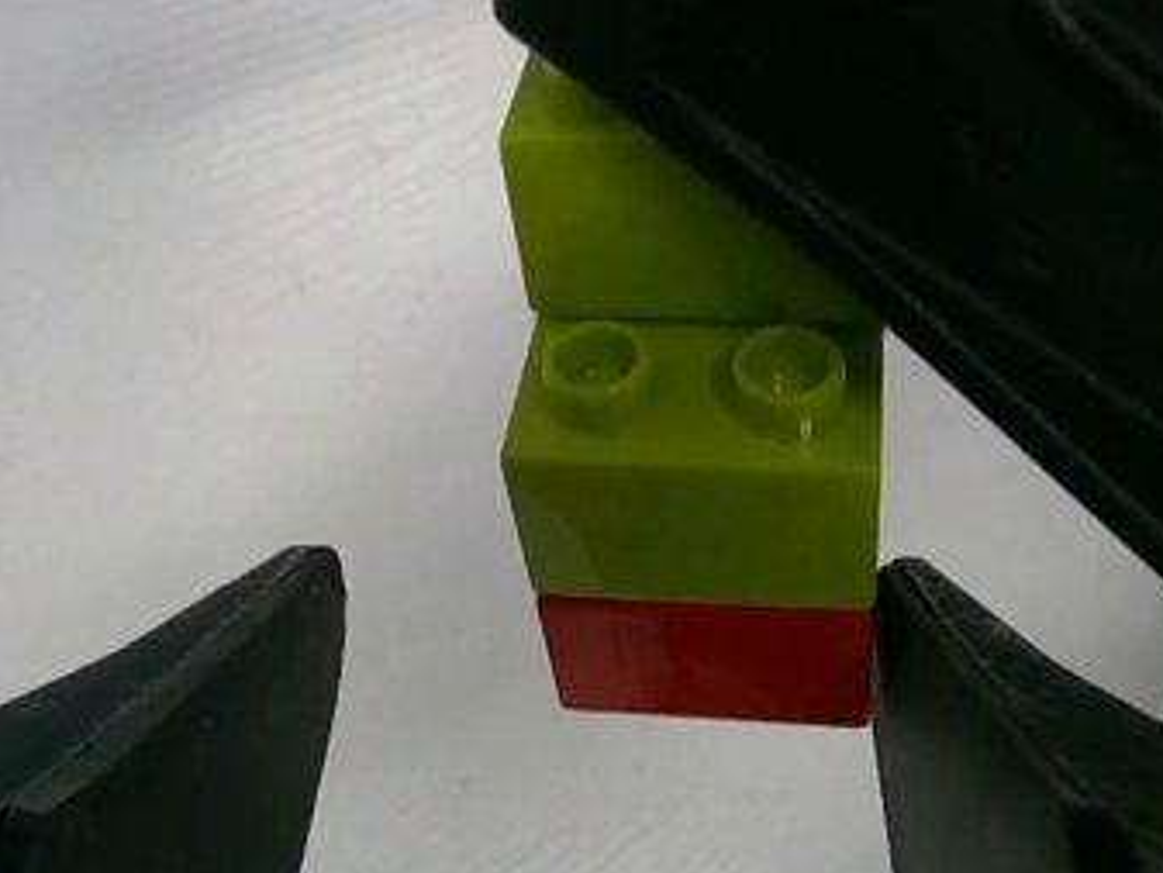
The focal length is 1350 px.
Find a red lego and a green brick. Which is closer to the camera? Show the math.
Red lego: at (626, 657), depth ≈ 13.3 cm
Green brick: at (695, 460), depth ≈ 11.2 cm
Compare the depths: 11.2 < 13.3
Closer: green brick
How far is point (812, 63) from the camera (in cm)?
9.1
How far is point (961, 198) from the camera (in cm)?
9.4
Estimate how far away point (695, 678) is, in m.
0.134
